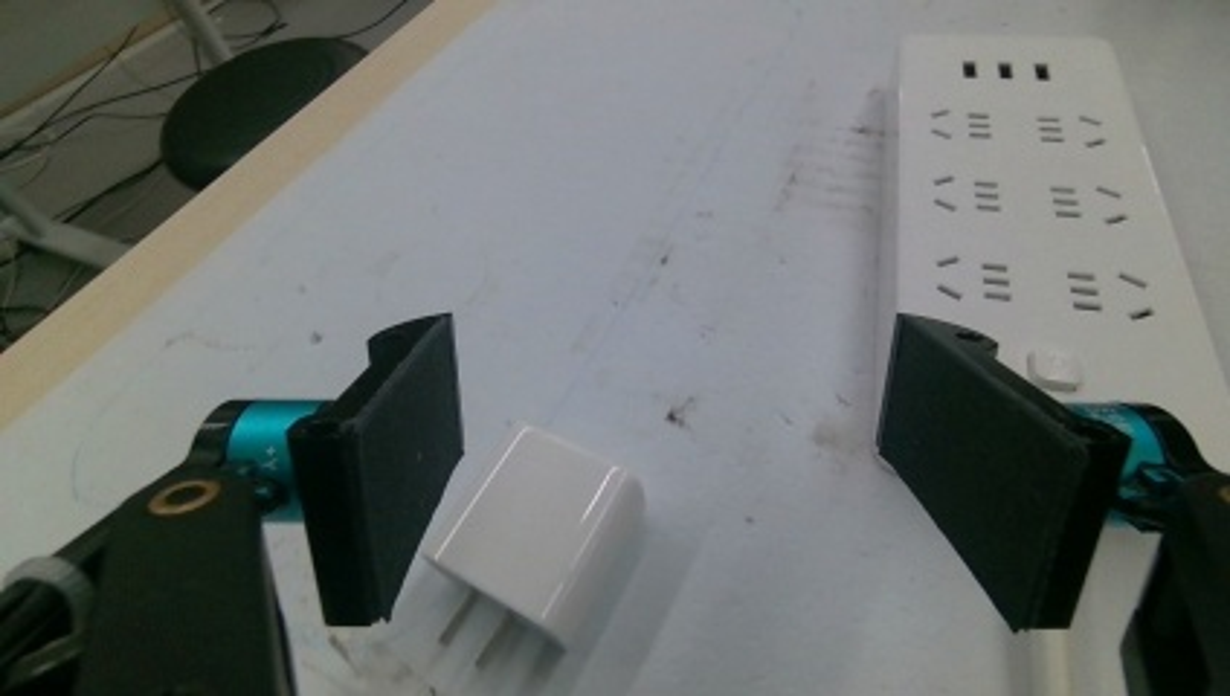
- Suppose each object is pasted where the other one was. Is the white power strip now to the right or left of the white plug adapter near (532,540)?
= left
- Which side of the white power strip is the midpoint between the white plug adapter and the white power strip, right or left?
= left
